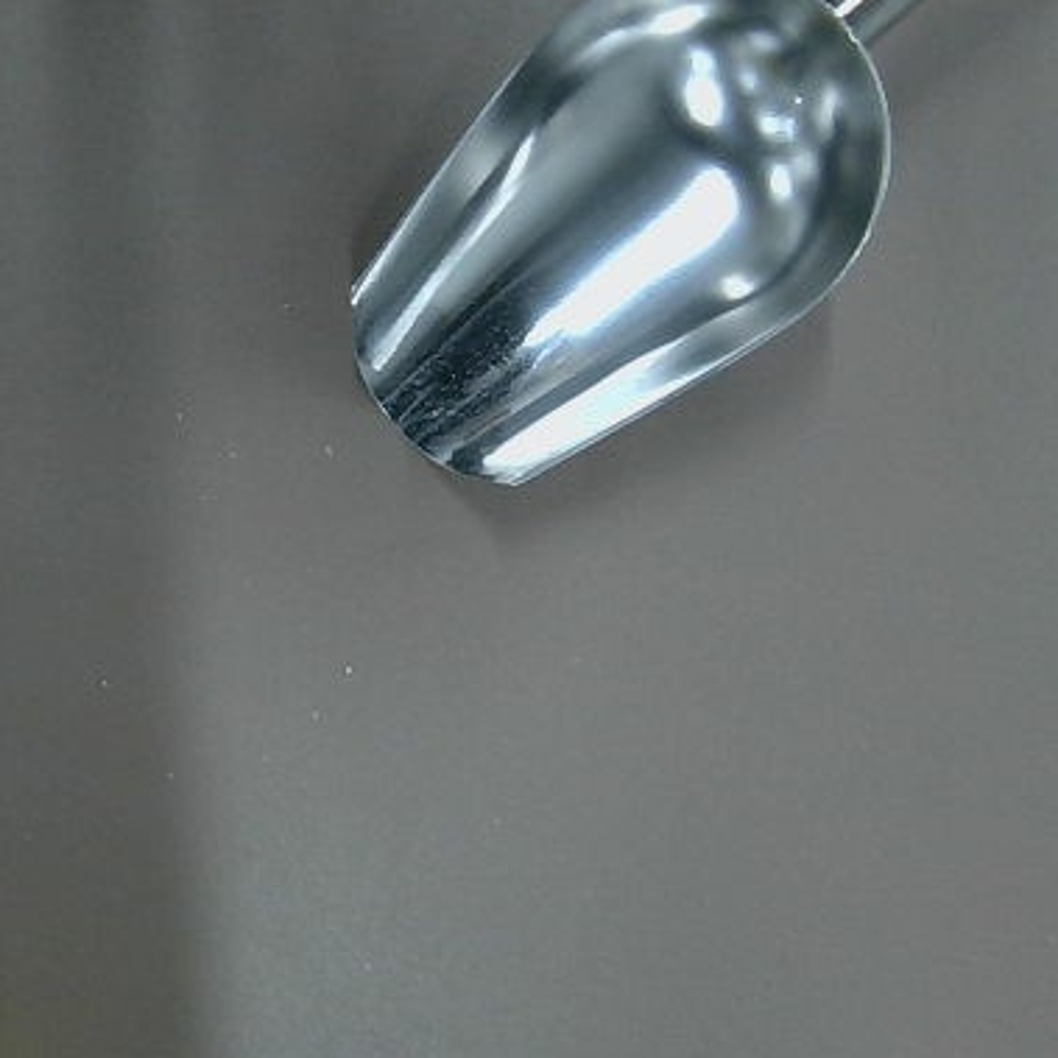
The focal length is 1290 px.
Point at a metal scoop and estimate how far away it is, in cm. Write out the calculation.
Position in the image: (665, 188)
Endpoints: (548, 37), (843, 273)
Apparent size = sqrt((843 - 548)^2 + (273 - 37)^2) = 378 px
Real size ≈ 9.6 cm
Distance from the camera = focal length * real size / apparent size = 1290 * 9.6 / 378 = 32.8 cm
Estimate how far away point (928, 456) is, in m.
0.369
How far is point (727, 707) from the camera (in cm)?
37.3
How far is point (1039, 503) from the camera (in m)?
0.369
